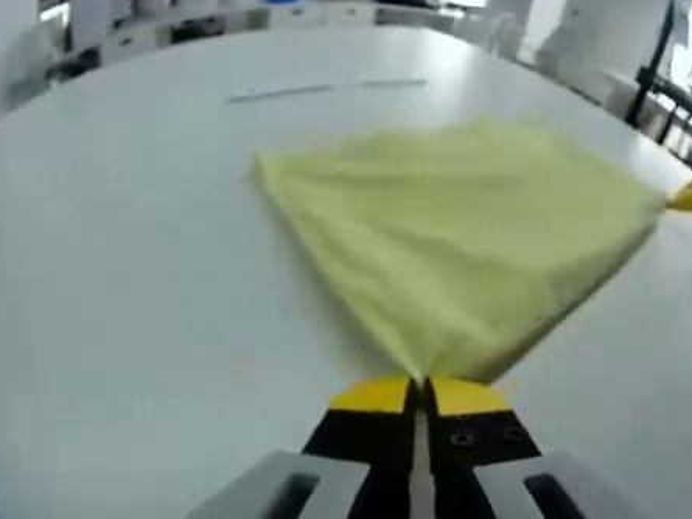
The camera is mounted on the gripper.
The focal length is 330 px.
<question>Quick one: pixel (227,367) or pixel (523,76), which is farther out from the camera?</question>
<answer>The farther one is pixel (523,76).</answer>
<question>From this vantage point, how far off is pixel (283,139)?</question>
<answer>28.8 centimetres from the camera.</answer>
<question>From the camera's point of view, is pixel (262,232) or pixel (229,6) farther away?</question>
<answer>The farther one is pixel (229,6).</answer>
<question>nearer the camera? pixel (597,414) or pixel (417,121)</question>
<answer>Pretty sure it's pixel (597,414).</answer>
